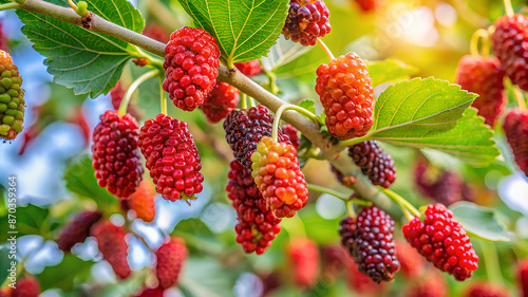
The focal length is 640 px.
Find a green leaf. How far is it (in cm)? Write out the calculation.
Pixel: (433, 119)
Opposite edges: (377, 100), (494, 142)
Apparent size = √((494 − 377)² + (142 − 100)²) = 124 px
Real size ≈ 3.0 cm
Distance = focal length × real size ÷ apparent size = 640 × 3.0 ÷ 124 = 15.5 cm
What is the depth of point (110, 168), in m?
0.158
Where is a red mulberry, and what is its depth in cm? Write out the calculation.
Pixel: (250, 211)
Opposite edges: (233, 160), (264, 252)
Apparent size = √((264 − 233)² + (252 − 160)²) = 97 px
Real size ≈ 2.3 cm
Distance = focal length × real size ÷ apparent size = 640 × 2.3 ÷ 97 = 15.2 cm
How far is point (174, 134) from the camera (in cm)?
14.4
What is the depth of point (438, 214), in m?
0.164
